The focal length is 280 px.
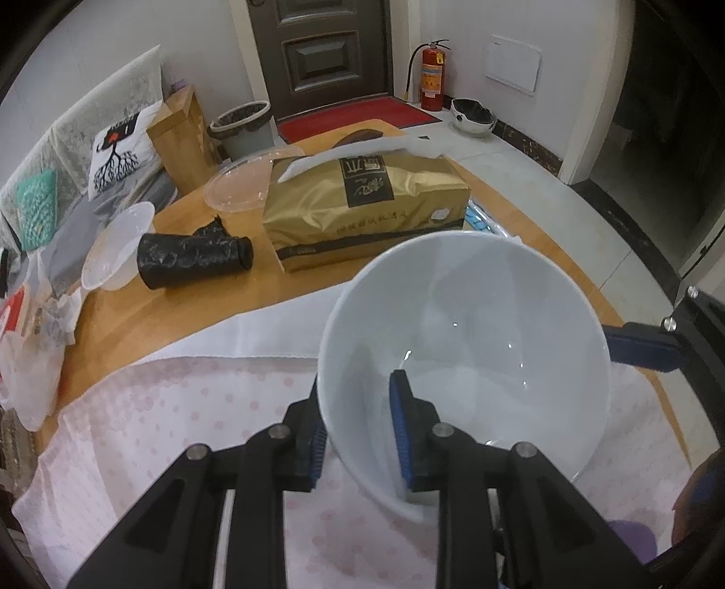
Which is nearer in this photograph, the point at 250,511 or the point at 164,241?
the point at 250,511

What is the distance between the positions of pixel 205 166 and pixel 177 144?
129mm

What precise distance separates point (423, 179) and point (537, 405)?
165 mm

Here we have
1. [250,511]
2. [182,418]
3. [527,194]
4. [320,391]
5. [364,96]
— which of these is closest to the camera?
[250,511]

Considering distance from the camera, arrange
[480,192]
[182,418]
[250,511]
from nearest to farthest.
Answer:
[250,511] → [182,418] → [480,192]

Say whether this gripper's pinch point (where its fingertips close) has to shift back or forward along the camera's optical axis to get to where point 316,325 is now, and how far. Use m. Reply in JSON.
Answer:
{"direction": "forward", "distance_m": 0.063}

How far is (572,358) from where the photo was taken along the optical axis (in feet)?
0.310

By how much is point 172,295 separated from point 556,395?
1.034 feet

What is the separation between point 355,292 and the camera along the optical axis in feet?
0.357

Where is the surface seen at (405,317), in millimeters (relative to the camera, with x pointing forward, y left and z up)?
(136, -21, -5)

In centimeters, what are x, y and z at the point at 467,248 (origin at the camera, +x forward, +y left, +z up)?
(12.0, -4.9, 2.7)

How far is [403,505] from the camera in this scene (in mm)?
64

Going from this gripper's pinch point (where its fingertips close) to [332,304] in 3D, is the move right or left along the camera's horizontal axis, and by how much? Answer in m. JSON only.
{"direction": "left", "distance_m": 0.021}

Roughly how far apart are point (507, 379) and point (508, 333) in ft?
0.079

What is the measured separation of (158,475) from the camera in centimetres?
14.6

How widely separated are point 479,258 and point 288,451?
113 mm

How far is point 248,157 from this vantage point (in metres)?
0.344

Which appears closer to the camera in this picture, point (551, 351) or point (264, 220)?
point (551, 351)

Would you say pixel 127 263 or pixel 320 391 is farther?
pixel 127 263

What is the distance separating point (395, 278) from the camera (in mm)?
122

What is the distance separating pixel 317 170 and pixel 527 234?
0.693 ft

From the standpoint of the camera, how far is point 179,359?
18.8 centimetres

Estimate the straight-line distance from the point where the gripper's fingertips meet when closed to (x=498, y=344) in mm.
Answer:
72

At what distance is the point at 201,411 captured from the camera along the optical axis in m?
0.174

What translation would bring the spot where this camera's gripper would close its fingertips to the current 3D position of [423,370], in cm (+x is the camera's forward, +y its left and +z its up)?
(1.0, -3.2, 0.1)

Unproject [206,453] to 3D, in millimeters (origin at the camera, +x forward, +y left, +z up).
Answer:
(64, 46, -43)

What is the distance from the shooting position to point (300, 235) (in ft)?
0.636
